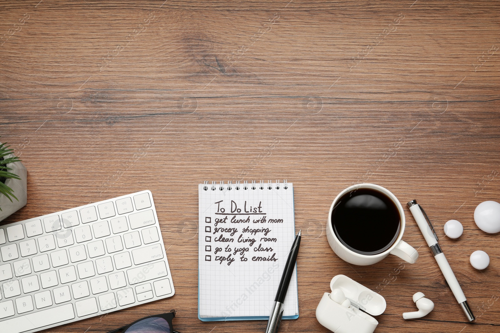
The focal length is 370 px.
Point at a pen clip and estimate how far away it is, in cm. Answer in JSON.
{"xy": [428, 222], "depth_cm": 40.1}
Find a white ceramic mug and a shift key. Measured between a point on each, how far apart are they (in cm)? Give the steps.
White ceramic mug: at (375, 258), depth ≈ 34.9 cm
Shift key: at (147, 273), depth ≈ 38.9 cm
Offset across the image ≈ 22.9 cm
Depth offset = 38.9 - 34.9 = 4.0 cm
Total distance = sqrt(offset across the image^2 + depth offset^2) = sqrt(22.9^2 + 4.0^2) = 23.2 cm
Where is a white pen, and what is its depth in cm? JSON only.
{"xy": [440, 256], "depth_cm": 39.0}
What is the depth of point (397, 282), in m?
0.39
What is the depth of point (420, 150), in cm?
41.8
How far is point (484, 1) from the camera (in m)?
0.44
